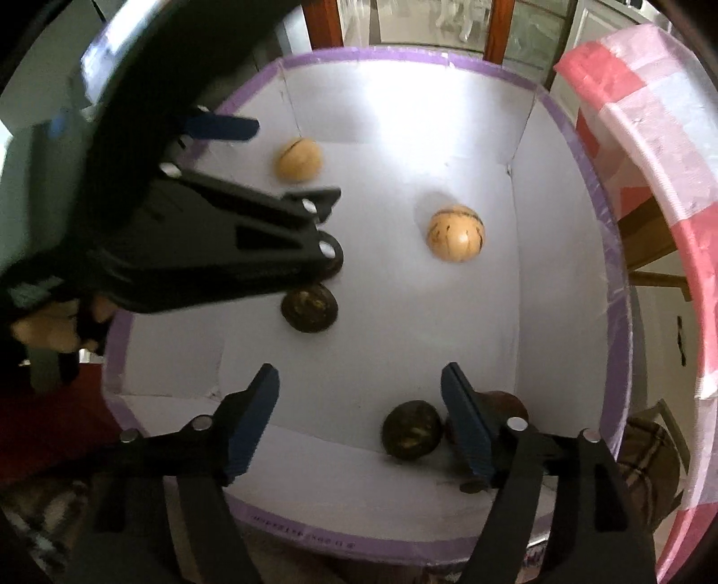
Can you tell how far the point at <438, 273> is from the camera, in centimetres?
21.6 centimetres.
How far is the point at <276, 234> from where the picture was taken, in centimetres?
8.7 centimetres.
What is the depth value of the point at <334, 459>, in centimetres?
15.7 centimetres.
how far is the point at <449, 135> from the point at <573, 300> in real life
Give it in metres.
0.204 metres.
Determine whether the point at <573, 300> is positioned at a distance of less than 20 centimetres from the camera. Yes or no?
Yes.
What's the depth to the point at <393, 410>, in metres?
0.172 metres.
